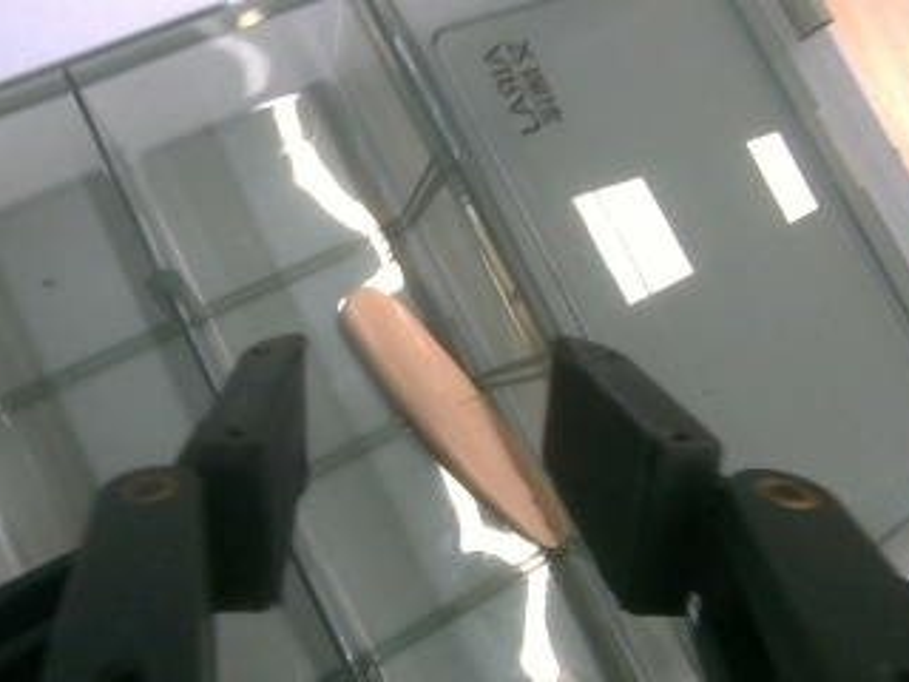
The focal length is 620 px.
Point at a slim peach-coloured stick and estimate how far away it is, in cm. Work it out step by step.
Pixel: (467, 433)
Opposite edges: (353, 293), (554, 544)
Size in the image = sqrt((554 - 353)^2 + (544 - 293)^2) = 322 px
Real size ≈ 8.1 cm
Depth = focal length * real size / size in the image = 620 * 8.1 / 322 = 15.6 cm
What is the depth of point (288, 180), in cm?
16.6
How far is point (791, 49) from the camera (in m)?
0.19
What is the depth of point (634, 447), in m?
0.07
